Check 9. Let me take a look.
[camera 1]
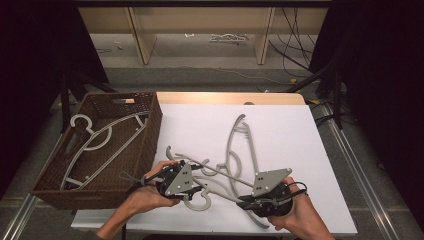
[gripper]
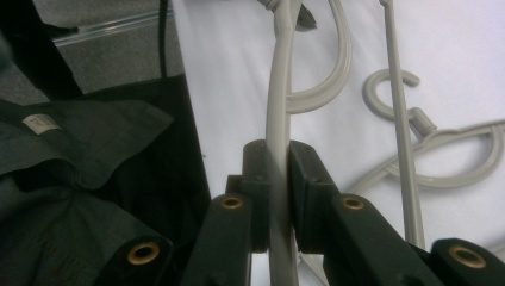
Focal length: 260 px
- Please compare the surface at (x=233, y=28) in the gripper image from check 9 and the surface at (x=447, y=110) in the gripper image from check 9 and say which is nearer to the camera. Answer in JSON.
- {"value": "surface at (x=447, y=110) in the gripper image from check 9"}
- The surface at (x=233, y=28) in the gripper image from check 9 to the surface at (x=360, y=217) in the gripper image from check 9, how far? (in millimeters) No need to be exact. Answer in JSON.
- {"value_mm": 289}
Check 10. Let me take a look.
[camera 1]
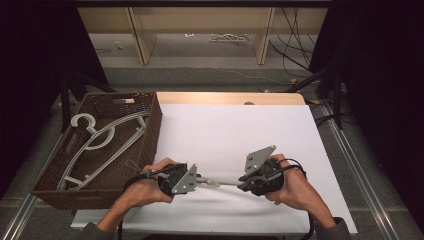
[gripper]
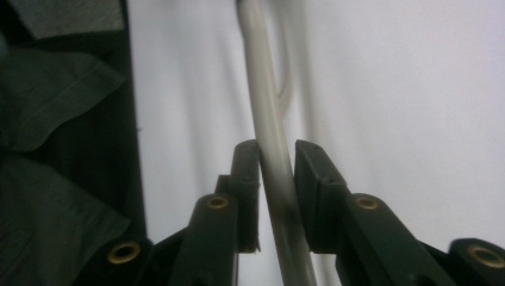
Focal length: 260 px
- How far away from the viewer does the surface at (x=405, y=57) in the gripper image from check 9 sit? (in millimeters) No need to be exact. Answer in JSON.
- {"value_mm": 281}
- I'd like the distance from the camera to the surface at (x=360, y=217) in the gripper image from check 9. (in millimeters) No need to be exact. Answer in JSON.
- {"value_mm": 65}
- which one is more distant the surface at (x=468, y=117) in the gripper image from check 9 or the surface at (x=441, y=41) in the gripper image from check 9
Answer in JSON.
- {"value": "surface at (x=441, y=41) in the gripper image from check 9"}
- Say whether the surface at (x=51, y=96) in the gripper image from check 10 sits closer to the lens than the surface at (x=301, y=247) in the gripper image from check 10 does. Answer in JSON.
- {"value": false}
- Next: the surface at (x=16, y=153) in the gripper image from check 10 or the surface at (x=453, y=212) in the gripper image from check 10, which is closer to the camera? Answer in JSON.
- {"value": "surface at (x=453, y=212) in the gripper image from check 10"}
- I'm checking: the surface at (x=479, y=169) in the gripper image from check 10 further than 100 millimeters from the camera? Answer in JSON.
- {"value": true}
